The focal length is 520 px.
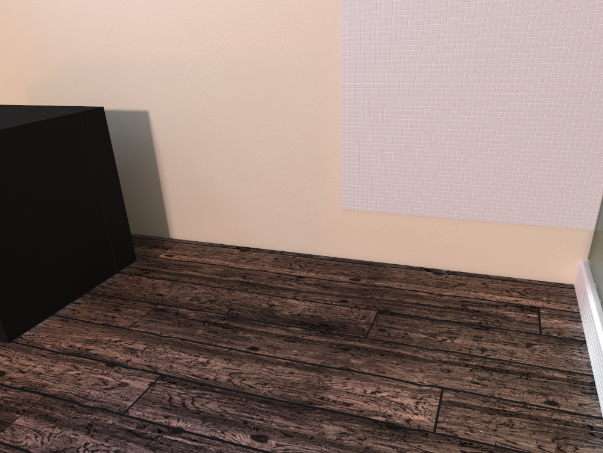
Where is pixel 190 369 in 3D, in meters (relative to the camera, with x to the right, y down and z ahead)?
(-0.39, 0.42, 1.81)

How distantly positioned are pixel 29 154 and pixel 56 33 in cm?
98

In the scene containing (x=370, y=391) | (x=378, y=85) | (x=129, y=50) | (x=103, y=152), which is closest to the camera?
(x=370, y=391)

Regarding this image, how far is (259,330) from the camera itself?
6.64 ft

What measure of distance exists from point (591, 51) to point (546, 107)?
231 millimetres

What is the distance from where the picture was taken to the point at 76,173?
7.26 feet

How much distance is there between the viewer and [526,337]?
1.91m

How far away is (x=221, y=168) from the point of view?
8.59 feet

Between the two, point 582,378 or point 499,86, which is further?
point 499,86

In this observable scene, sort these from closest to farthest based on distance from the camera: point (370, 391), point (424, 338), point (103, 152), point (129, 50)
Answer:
point (370, 391), point (424, 338), point (103, 152), point (129, 50)

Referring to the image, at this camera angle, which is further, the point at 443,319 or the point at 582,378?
the point at 443,319

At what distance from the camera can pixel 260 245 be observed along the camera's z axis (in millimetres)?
2746

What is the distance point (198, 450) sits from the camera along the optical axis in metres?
1.48

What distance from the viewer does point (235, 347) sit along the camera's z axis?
1926 millimetres

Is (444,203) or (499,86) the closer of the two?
(499,86)

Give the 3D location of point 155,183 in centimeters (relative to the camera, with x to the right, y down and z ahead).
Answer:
(-78, -34, 280)

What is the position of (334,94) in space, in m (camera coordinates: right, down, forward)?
(0.14, -0.66, 2.26)

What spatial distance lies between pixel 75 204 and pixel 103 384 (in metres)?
0.85

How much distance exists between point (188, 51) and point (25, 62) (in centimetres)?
100

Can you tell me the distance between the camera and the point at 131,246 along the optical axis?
262cm

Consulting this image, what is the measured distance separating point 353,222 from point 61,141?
51.9 inches

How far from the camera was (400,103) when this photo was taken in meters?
2.18

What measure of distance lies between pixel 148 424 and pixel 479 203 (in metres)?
1.57
